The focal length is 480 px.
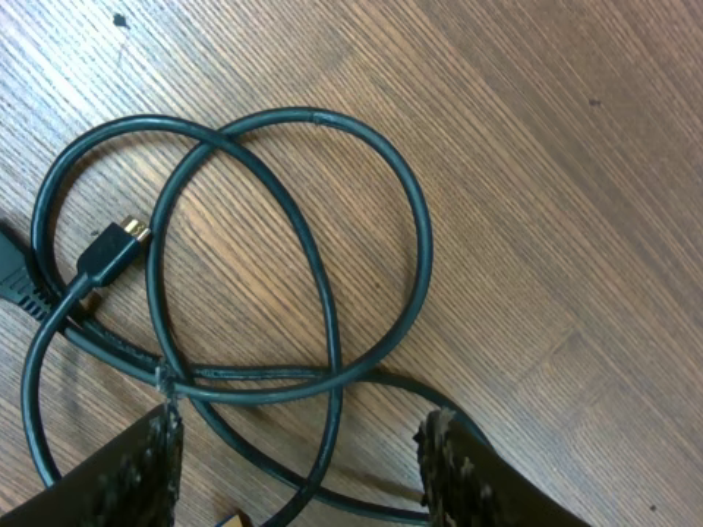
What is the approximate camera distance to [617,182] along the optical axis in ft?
0.760

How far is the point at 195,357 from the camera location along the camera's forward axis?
18.8 cm

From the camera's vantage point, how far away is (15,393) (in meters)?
0.171

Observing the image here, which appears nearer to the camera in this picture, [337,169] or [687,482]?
[337,169]

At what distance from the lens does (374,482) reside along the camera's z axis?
0.706ft

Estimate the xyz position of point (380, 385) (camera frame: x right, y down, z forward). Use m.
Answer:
(0.012, 0.054, 0.211)

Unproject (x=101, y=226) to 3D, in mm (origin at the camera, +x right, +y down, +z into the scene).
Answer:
(-95, -14, 173)

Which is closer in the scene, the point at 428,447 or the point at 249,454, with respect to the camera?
the point at 428,447

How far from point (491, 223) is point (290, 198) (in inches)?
3.57

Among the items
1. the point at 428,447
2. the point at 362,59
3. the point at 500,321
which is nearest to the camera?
the point at 428,447

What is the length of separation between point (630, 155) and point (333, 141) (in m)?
0.142

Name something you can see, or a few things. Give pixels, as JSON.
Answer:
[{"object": "cables", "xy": [428, 256]}]

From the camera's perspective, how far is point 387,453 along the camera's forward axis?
216mm

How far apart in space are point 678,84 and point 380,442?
217 mm

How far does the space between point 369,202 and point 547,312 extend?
0.329ft

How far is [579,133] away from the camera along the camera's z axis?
0.734 feet

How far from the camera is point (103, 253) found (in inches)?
6.26

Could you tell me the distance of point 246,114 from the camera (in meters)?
0.183
